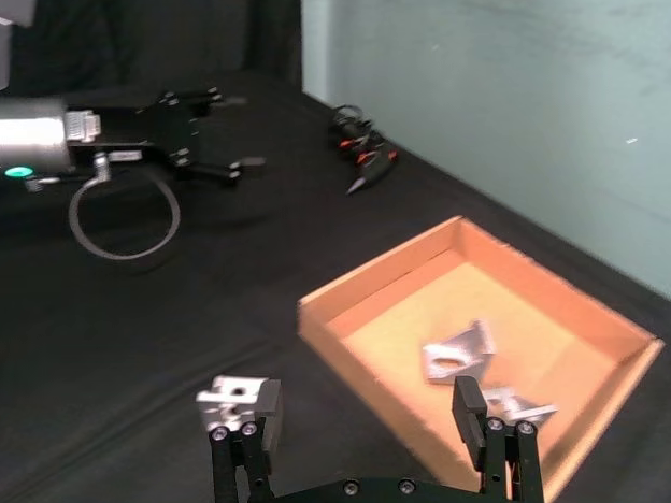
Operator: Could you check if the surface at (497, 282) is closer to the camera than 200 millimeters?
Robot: no
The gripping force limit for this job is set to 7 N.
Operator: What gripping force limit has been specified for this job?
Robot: 7 N
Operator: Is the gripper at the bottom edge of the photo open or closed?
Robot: The gripper is open, with its two fingers spread well apart.
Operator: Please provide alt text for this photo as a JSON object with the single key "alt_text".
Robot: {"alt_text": "View over a gripper toward an open box containing metal brackets on a black cloth, with another robotic arm in the background."}
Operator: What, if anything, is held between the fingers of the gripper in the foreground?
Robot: Nothing is held between the two fingers of the gripper.
